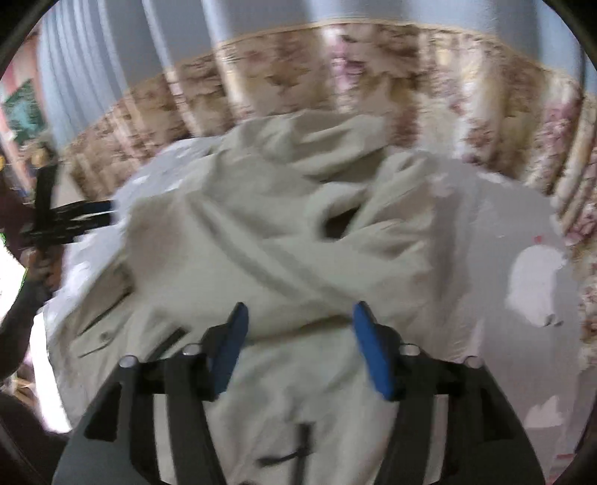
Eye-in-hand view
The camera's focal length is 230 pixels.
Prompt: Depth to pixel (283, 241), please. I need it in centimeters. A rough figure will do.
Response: 20 cm.

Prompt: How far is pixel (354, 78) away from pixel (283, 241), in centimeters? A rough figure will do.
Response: 36 cm.

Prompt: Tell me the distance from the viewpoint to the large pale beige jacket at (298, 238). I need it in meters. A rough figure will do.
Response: 0.20 m.

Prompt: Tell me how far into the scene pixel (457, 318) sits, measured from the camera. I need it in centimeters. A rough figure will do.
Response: 17 cm.

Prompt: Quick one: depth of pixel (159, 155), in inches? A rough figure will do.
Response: 23 in.

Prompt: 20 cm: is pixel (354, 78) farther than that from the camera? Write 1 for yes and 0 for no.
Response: 1

